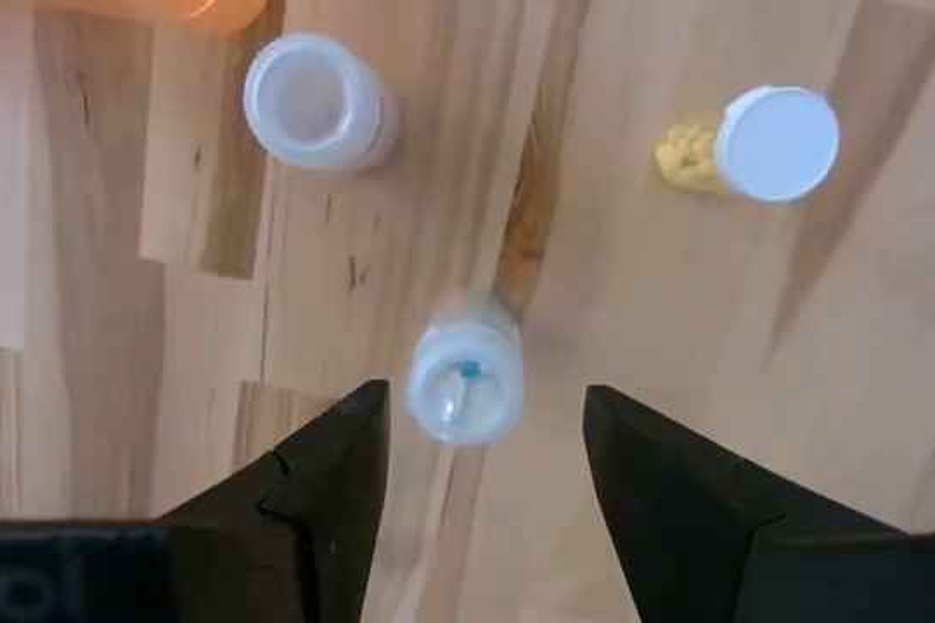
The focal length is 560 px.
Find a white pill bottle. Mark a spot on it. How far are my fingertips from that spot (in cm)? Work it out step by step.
Where the fingertips would meet: pixel (496, 414), depth ≈ 11.0 cm
White pill bottle: pixel (464, 391), depth ≈ 15.5 cm
Forward = object depth − fingertip depth = 15.5 − 11.0 = 4.5 cm
Right of the fingertips ≈ -0.4 cm
Down from the fingertips ≈ 0.2 cm
Distance = √(forward² + right² + down²) = √(4.5² + (-0.4)² + 0.2²) = 4.5 cm
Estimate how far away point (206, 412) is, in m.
0.223
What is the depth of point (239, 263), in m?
0.209
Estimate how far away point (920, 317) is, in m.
0.202
